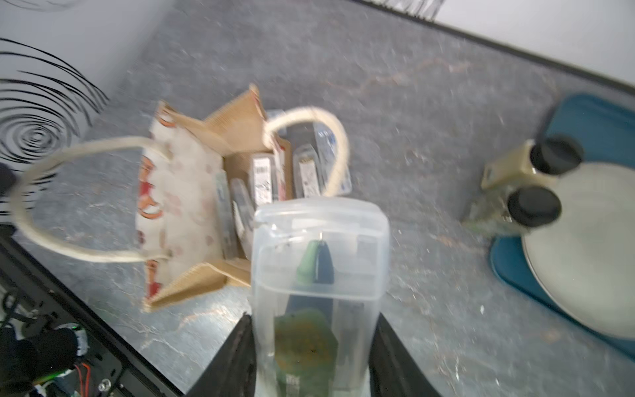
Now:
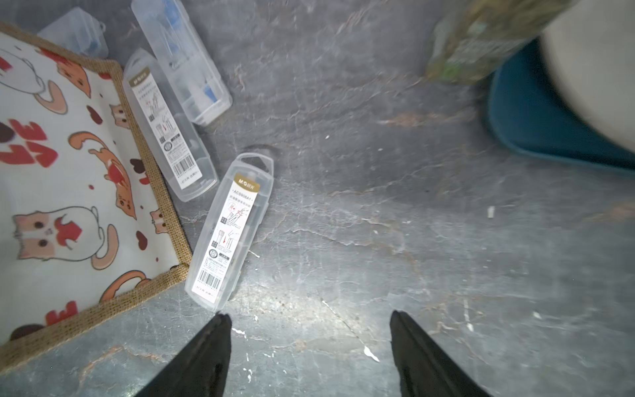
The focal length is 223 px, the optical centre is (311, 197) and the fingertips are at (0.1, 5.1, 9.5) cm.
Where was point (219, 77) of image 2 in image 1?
[350, 178]
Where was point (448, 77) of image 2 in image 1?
[473, 229]
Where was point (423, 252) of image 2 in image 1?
[439, 319]
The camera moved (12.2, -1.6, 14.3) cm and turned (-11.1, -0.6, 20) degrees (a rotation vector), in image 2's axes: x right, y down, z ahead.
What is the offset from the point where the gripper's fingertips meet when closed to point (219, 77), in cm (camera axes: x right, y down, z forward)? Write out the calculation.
Same point in image 1: (350, 178)
Lens distortion: small
Without the rotation = (350, 178) rotated by (11.1, 0.6, -20) degrees = (337, 121)
Disparity in x = 337 − 219 = 118 px
Pixels from centre = 337 − 311 = 26 px
Depth = (focal length × move right − pixels from centre × move ahead) / disparity = (223 × 12.2 − 26 × 14.3) / 118 = (2720.6 − 371.8) / 118 = 2348.8 / 118 = 19.9 cm
Right of the camera ≈ -8.2 cm
Down from the camera ≈ -10.0 cm
From the fingertips = (right, down, depth) − fingertips = (-8.2, -10.0, 19.9) − (0.1, 5.1, 9.5) = (-8.3, -15.1, 10.4) cm
Is that point where the fingertips would close? no
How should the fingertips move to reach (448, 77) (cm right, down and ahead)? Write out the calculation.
Same point in image 1: (473, 229)
Lens distortion: small, but non-square pixels can throw off triangulation
Depth by eye ≈ 16.6 cm
Right of the camera ≈ 10.2 cm
Down from the camera ≈ -8.4 cm
From the fingertips = (right, down, depth) − fingertips = (10.2, -8.4, 16.6) − (0.1, 5.1, 9.5) = (10.1, -13.5, 7.1) cm
Is that point where the fingertips would close? no
